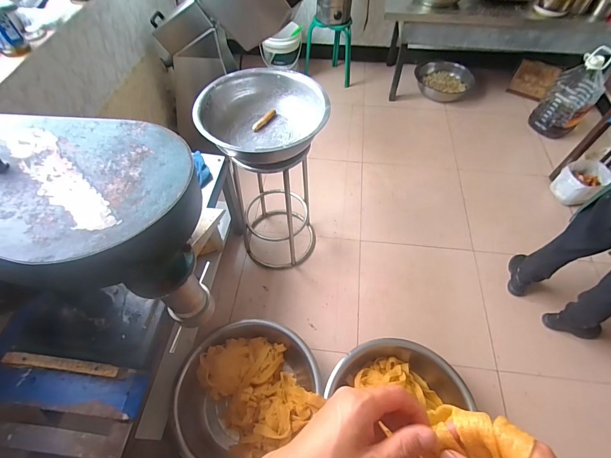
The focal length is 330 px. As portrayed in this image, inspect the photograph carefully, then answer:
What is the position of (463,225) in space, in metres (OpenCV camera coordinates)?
(0.889, -0.021, 1.853)

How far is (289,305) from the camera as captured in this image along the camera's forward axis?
155.8cm

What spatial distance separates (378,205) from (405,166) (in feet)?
1.340

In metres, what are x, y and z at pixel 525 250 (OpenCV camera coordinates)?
(1.155, 0.114, 1.728)

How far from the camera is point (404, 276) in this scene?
65.64 inches

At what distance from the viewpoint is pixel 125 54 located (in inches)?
58.38

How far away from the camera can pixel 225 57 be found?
5.401ft

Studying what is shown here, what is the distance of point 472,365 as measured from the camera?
1416mm

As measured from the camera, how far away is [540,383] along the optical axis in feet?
4.501

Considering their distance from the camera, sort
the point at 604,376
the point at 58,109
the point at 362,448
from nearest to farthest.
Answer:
the point at 362,448 → the point at 58,109 → the point at 604,376

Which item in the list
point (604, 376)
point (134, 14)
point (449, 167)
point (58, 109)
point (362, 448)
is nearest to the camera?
point (362, 448)

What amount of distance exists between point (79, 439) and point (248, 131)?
3.444 feet

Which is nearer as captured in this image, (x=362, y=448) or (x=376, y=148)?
(x=362, y=448)

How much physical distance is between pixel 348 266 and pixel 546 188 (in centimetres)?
140.0

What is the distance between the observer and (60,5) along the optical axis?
3.707 feet

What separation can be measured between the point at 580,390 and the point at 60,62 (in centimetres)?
233.7

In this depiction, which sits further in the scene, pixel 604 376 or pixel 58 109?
pixel 604 376

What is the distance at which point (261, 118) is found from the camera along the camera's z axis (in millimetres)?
1221

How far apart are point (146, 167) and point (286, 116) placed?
847 mm

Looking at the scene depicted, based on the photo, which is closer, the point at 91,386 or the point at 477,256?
the point at 91,386

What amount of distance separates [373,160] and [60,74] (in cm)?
165.1

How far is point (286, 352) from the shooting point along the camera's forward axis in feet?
4.620

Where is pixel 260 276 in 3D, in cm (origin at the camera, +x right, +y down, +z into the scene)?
(-22.4, 23.5, 163.9)
